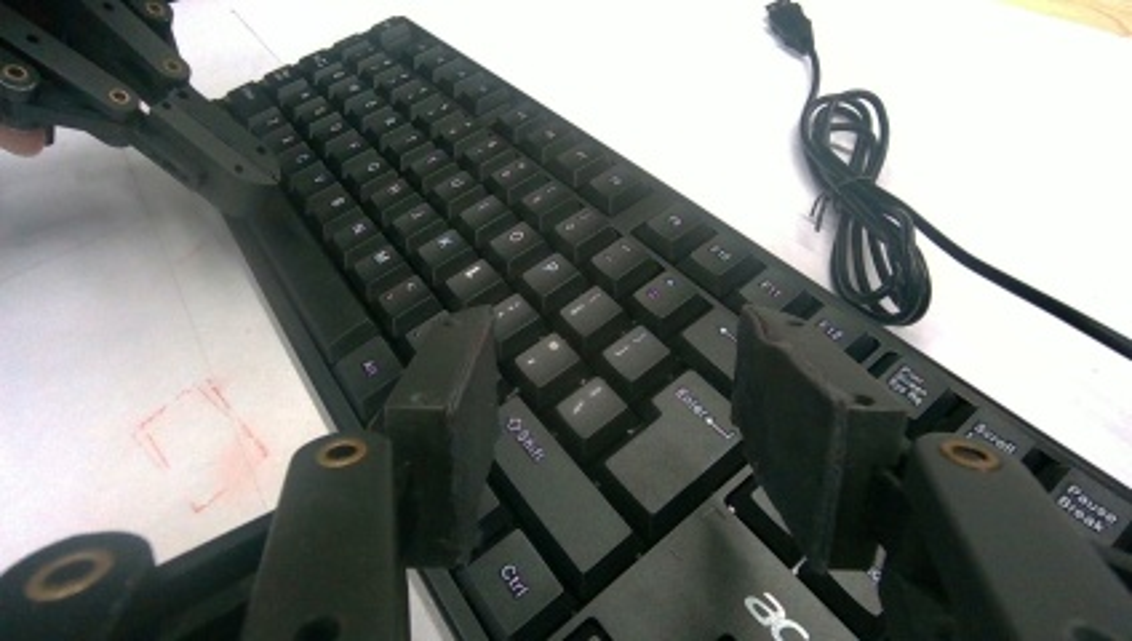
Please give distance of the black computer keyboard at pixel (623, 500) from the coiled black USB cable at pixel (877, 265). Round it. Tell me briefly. Estimated: 11cm.
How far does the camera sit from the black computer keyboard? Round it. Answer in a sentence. The camera is 13cm from the black computer keyboard.
